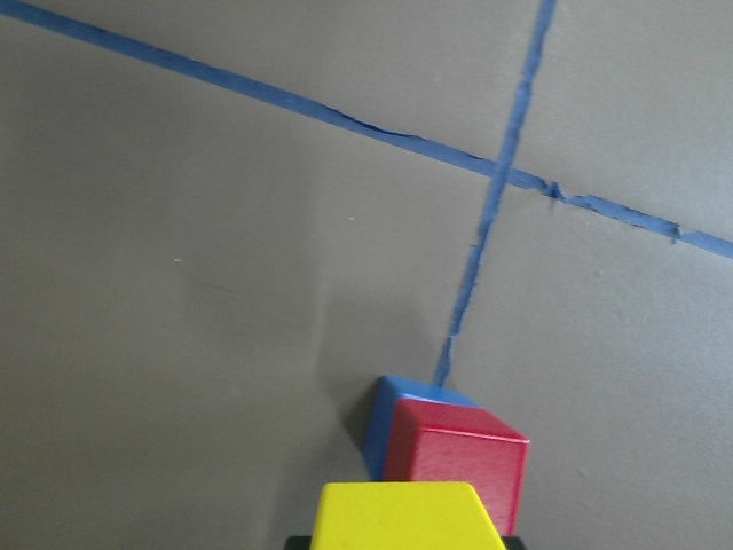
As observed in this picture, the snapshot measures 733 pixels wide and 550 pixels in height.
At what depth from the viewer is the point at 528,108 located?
1.053ft

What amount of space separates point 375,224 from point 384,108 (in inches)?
2.67

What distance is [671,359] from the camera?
331mm

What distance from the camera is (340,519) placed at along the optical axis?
14.8cm

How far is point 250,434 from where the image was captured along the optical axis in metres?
0.301

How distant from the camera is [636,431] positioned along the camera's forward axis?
327 millimetres

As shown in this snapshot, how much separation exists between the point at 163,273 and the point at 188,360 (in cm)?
5.1

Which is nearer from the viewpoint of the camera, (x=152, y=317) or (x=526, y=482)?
(x=152, y=317)

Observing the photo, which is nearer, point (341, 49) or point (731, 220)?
point (341, 49)

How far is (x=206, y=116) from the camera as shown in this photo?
11.78 inches

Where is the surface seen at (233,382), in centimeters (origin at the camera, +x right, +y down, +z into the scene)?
(-7.5, 5.9, 30.0)

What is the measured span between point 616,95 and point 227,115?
236mm

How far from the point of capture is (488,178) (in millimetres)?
318

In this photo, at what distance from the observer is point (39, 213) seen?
28.8cm

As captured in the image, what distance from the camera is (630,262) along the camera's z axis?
32.8 cm

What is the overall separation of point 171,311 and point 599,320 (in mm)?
253

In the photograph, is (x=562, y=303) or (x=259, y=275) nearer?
(x=259, y=275)

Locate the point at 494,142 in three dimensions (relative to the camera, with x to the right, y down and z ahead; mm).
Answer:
(76, -80, 318)

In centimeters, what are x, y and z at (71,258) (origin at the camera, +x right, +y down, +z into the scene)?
(-16.1, -1.0, 29.0)

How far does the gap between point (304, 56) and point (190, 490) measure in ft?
0.833

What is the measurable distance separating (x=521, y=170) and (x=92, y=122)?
24.7 cm
